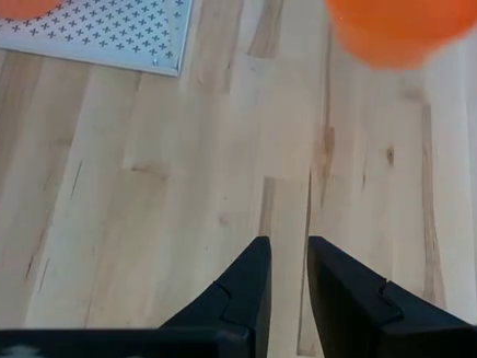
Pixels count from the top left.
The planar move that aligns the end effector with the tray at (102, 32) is 169 millimeters to the left and 84 millimeters up.
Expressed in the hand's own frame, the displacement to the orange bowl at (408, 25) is 101 millimeters to the right, 82 millimeters up and 203 millimeters forward.
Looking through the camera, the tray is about 348 millimeters away.
